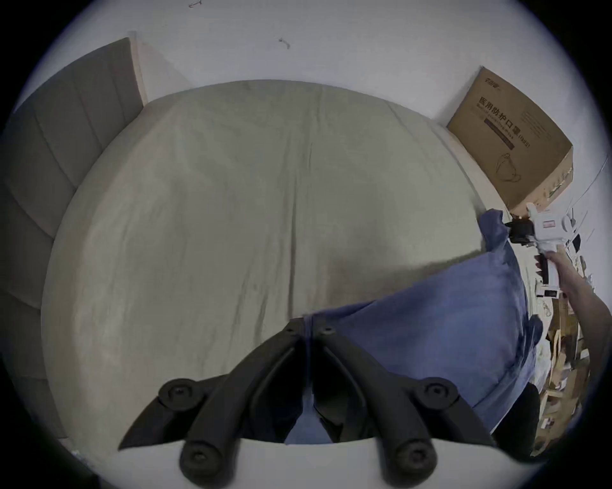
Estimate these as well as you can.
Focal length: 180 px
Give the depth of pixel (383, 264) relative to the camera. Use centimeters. about 20.7 cm
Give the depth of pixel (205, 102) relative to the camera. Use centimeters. about 35.6 cm
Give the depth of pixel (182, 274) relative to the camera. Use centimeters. about 16.3 cm
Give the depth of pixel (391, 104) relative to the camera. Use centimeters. about 56.9 cm
